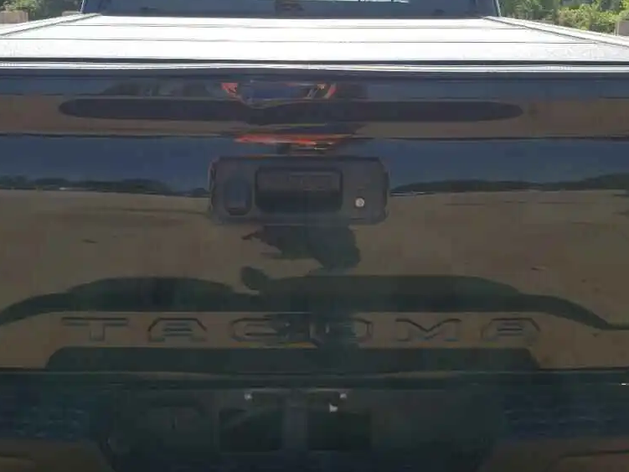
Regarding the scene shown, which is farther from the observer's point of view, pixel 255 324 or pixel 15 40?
pixel 15 40

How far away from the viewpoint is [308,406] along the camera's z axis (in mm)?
2065

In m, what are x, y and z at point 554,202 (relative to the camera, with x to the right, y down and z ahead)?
(0.54, -0.07, 1.94)

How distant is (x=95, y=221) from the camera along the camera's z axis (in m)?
1.91

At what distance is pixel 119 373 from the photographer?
2.04 m

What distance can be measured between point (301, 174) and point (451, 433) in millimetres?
749

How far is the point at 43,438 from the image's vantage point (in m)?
1.95

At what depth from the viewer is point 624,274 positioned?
78.3 inches

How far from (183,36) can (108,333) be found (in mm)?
1091

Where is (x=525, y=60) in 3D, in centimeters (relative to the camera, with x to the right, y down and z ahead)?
(49, -41, 201)

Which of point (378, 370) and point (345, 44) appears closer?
point (378, 370)

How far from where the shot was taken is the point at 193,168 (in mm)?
1891

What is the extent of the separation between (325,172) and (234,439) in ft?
2.30

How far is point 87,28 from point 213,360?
5.07 ft

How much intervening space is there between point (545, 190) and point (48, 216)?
3.65 ft

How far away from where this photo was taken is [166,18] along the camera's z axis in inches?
144

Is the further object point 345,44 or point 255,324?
point 345,44

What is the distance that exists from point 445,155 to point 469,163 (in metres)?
0.06

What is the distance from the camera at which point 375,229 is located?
1.93 meters

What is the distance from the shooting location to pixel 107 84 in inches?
73.0

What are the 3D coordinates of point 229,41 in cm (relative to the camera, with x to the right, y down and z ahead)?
(-25, -56, 247)
